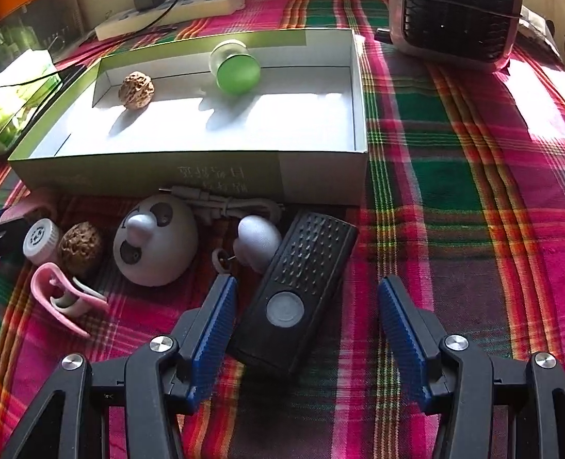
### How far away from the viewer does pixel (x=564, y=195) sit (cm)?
Somewhere near 14.1 cm.

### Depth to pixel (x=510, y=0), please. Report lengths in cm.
Approximately 15.0 cm.

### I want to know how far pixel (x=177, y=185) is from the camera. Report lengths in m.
That's 0.153 m.

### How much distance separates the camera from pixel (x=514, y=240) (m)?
Looks like 0.131 m.

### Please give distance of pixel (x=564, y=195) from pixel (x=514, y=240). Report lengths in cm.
Somewhere around 6.5 cm.

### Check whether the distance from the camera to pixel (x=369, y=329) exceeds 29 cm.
No

